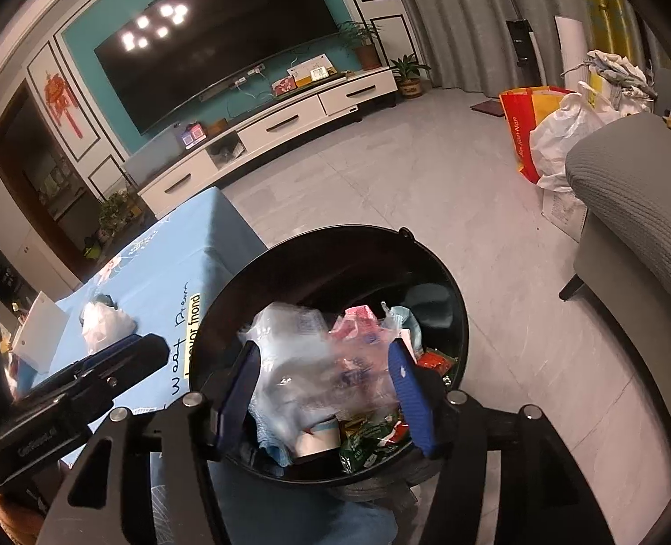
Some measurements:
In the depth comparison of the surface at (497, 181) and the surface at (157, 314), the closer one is the surface at (157, 314).
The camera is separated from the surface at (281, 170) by 1574 mm.
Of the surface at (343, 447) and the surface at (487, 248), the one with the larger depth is the surface at (487, 248).
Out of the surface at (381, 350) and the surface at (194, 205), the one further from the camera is the surface at (194, 205).
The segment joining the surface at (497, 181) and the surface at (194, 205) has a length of 995 mm.
